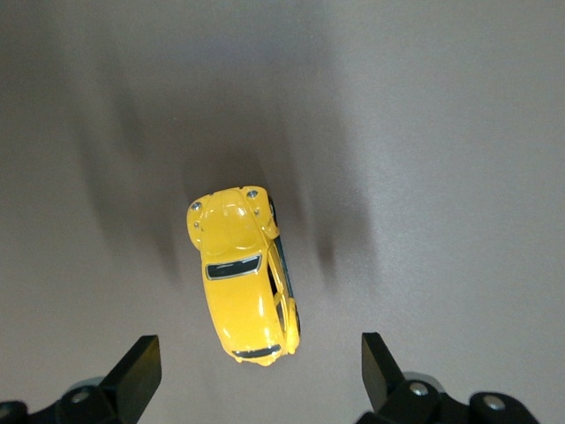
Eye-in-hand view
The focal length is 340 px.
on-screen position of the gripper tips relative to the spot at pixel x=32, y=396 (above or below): above
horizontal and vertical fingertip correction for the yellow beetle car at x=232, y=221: 1.5cm left and 5.5cm up
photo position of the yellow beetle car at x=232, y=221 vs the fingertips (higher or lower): higher
